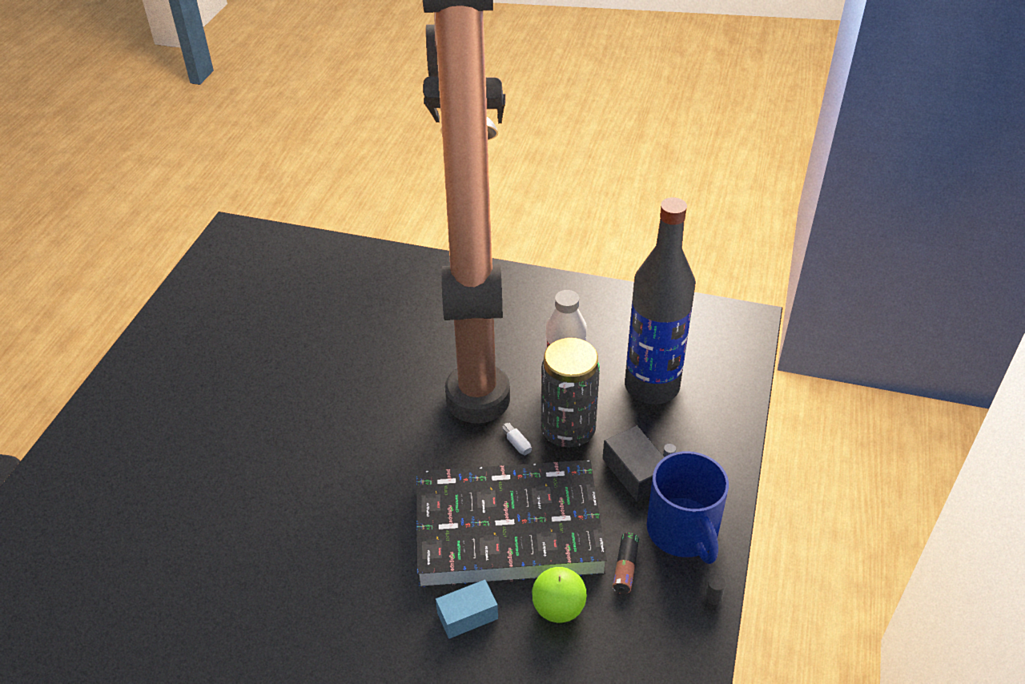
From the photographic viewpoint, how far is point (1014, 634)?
1.240m

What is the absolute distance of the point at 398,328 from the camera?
4.853 feet

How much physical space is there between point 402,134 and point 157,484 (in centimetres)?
222.7

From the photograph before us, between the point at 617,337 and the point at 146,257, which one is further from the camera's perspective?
the point at 146,257

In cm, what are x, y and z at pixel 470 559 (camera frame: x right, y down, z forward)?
(-4.8, 24.7, 116.3)

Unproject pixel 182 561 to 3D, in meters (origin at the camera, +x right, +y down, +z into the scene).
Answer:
(-0.387, 0.258, 1.200)

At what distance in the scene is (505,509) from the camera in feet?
3.978

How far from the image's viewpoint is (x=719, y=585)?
1.132m

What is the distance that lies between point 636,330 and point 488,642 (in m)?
0.428

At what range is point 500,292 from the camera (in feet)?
3.964

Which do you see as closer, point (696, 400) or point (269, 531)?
point (269, 531)

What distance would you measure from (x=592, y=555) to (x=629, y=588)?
0.055 meters

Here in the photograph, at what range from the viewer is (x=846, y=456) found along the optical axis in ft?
7.718

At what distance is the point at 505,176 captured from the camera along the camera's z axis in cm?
315.8

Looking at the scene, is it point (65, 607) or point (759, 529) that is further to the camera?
point (759, 529)

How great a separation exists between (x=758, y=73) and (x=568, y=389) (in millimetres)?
2673

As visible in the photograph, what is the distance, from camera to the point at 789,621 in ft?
6.732
